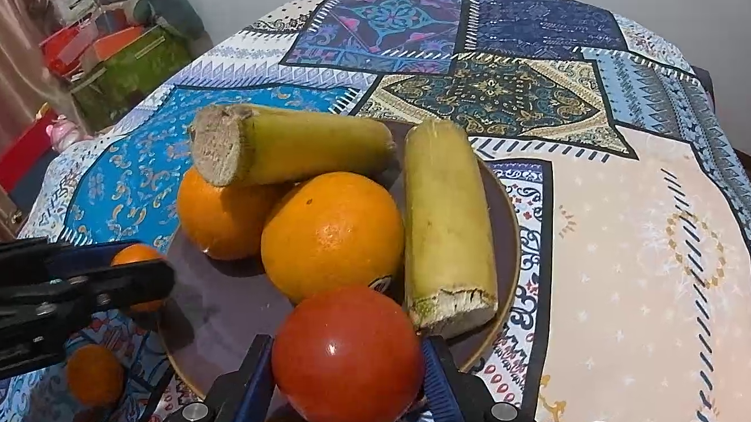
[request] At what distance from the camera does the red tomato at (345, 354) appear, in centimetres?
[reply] 9.8 cm
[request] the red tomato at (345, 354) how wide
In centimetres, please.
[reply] 4.7 cm
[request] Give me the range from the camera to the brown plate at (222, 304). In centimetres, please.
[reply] 18.1 cm
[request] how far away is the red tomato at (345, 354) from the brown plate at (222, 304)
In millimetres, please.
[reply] 107 mm
